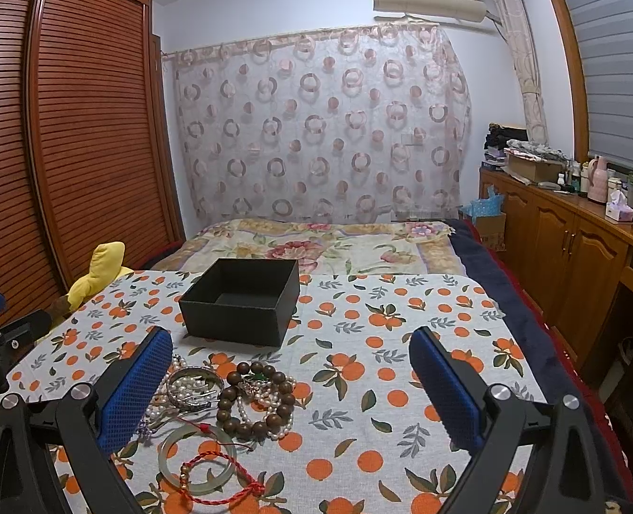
which is deeper point (246, 489) or point (247, 32) Point (247, 32)
If I drew a straight line from point (276, 479) to point (246, 489), how long would it be? 3 cm
Report the depth value at point (403, 427). 22 cm
depth of point (188, 166) 222 cm
Give an estimate of the distance between point (425, 100) and point (247, 32). 148 cm
depth of point (425, 100) 184 cm
Can you measure point (403, 427) to point (188, 166)? 249 cm
distance camera point (276, 479) 18 cm
